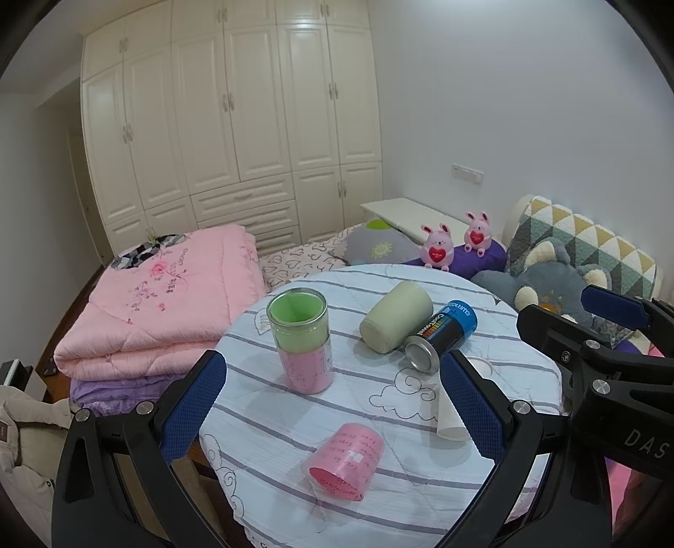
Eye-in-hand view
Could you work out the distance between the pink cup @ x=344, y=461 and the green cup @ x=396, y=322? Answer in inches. 8.2 in.
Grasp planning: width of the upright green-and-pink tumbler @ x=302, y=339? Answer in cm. 6.1 cm.
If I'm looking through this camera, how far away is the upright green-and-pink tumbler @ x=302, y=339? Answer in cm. 26.6 cm.
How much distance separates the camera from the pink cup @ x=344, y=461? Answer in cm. 18.7 cm.
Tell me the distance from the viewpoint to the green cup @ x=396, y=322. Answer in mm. 353 mm.
